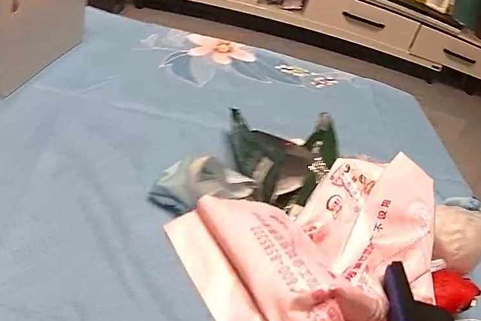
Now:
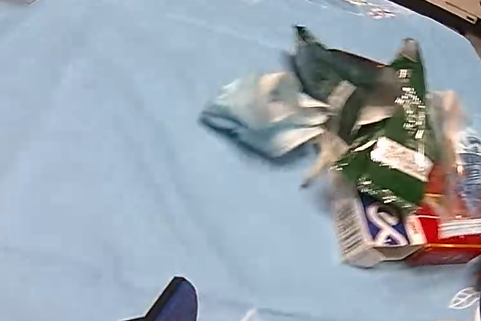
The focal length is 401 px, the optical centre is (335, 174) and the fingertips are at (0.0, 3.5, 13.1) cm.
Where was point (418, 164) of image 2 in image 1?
[326, 225]
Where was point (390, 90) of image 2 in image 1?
[302, 162]
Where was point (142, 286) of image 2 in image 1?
out of view
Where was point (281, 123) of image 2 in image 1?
[210, 198]
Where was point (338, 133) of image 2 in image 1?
[263, 202]
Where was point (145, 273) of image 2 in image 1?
out of view
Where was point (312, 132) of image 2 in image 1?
[238, 204]
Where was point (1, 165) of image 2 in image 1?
out of view
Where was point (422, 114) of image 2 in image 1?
[329, 181]
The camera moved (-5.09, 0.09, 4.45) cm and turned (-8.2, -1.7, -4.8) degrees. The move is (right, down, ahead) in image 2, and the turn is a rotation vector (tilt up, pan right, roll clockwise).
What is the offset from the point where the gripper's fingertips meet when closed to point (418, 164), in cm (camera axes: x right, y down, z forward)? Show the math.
Match in image 1: (326, 225)
Lens distortion: small
Without the rotation = (326, 225) rotated by (8.2, 1.7, 4.8) degrees = (336, 167)
Shift in x = 336 − 418 = -82 px
Pixels from centre = 336 − 335 = 1 px
Depth = (focal length × move right − pixels from centre × move ahead) / shift = (401 × (-5.09) − 1 × 4.45) / (-82) = (-2041.09 − 4.45) / (-82) = -2045.54 / (-82) = 24.9 cm
Right of the camera = (x − centre x) × depth / focal length = (418 − 335) × 24.9 / 401 = 5.2 cm
Down from the camera = (y − centre y) × depth / focal length = (164 − 174) × 24.9 / 401 = -0.6 cm
Offset = (right, down, depth) − fingertips = (5.2, -0.6, 24.9) − (0.0, 3.5, 13.1) = (5.2, -4.1, 11.8) cm
If I closed now, would that point be between the fingertips? no
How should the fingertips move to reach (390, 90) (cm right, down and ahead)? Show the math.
Match in image 1: (302, 162)
Lens distortion: small
Without the rotation = (302, 162) rotated by (8.2, 1.7, 4.8) degrees = (317, 102)
Shift in x = 317 − 390 = -73 px
Pixels from centre = 317 − 335 = -18 px
Depth = (focal length × move right − pixels from centre × move ahead) / shift = (401 × (-5.09) − (-18) × 4.45) / (-73) = (-2041.09 − (-80.1)) / (-73) = -1960.99 / (-73) = 26.9 cm
Right of the camera ≈ 3.8 cm
Down from the camera ≈ -5.8 cm
Offset = (right, down, depth) − fingertips = (3.8, -5.8, 26.9) − (0.0, 3.5, 13.1) = (3.8, -9.3, 13.8) cm
If I closed now, would that point be between the fingertips? no
